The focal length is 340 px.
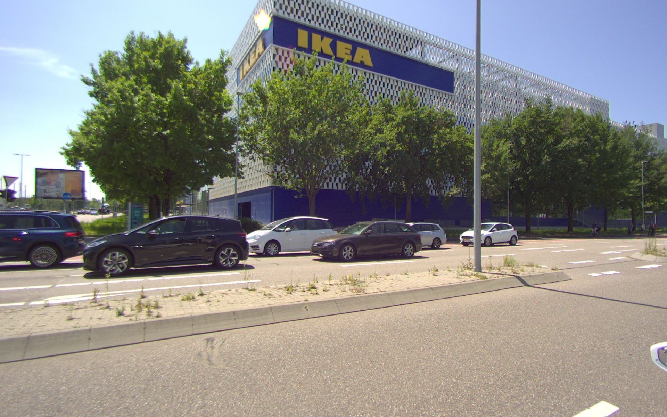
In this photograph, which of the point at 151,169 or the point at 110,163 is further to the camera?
the point at 151,169

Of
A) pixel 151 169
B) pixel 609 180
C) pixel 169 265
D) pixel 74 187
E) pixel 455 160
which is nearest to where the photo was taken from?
pixel 169 265

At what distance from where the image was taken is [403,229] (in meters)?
13.6

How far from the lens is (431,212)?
5410cm

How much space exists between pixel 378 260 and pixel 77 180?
34912mm

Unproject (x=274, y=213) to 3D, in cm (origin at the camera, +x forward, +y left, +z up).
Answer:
(4104, 735, -24)

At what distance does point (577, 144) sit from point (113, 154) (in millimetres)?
45802

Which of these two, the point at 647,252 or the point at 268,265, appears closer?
the point at 268,265

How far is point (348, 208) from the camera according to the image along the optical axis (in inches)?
1821

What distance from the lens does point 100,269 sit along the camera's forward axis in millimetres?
8303

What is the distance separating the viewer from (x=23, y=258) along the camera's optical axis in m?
9.99

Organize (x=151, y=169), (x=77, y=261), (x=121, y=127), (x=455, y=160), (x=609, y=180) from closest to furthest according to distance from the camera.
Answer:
(x=77, y=261), (x=121, y=127), (x=151, y=169), (x=455, y=160), (x=609, y=180)

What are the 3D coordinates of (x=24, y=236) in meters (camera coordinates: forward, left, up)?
(9.90, 9.02, -0.70)

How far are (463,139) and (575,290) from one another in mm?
24300

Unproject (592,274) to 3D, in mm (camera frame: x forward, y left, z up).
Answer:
(8488, -6363, -1502)

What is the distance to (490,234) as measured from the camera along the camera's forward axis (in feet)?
69.5

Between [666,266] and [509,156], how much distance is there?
35340mm

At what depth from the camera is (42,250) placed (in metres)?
10.1

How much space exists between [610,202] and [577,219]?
14.0 metres

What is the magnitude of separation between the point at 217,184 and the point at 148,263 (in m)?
61.1

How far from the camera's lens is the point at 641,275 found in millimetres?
8482

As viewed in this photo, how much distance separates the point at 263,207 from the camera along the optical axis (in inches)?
1665

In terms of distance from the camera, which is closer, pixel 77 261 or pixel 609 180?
pixel 77 261
